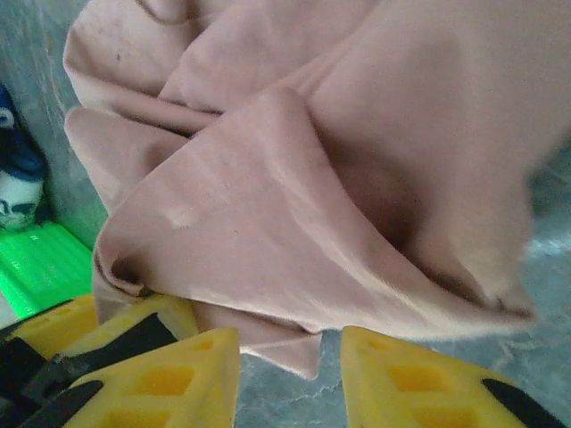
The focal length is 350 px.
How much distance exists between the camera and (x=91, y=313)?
185mm

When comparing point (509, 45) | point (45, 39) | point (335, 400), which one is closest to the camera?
point (509, 45)

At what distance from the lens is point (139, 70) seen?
195 millimetres

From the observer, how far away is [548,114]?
9.6cm

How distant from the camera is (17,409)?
0.122m

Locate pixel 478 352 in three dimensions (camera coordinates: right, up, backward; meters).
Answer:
(0.084, -0.062, -0.152)

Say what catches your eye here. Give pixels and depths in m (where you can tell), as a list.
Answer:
- green basket (35, 263): 0.443 m
- shirt (357, 178)

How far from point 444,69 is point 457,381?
0.281 feet

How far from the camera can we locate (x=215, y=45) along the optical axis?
0.150m

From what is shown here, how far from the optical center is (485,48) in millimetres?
96

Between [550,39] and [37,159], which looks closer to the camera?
[550,39]

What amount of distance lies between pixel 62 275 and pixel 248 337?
0.375 metres

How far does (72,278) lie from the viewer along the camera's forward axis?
0.431m

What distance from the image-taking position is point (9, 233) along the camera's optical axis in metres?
0.477

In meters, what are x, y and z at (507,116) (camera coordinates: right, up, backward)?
(0.064, 0.028, -0.101)

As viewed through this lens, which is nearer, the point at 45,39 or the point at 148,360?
the point at 148,360

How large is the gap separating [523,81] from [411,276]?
0.209 ft

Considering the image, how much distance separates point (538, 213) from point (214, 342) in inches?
4.26
